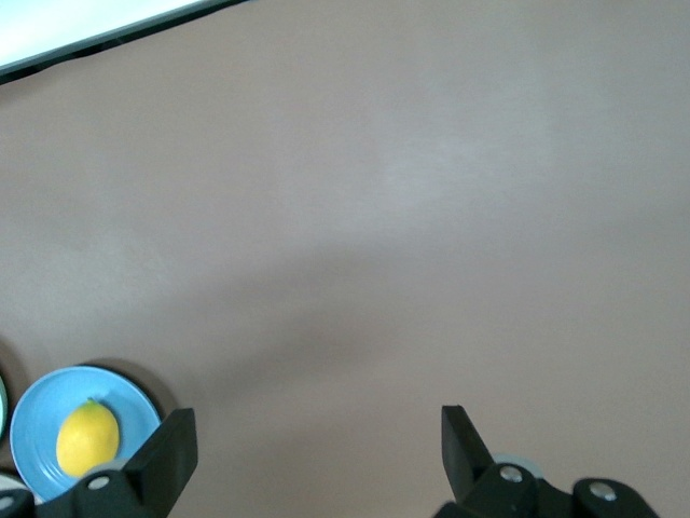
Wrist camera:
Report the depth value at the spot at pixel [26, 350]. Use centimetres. Roughly 55.6 cm.
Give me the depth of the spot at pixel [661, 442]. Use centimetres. Roughly 51.2 cm.
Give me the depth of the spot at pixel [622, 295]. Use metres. Roughly 0.497 m.
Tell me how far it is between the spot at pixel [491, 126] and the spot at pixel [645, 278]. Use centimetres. Roughly 25.9 cm.
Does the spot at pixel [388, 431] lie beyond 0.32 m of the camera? Yes.
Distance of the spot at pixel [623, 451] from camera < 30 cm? No.
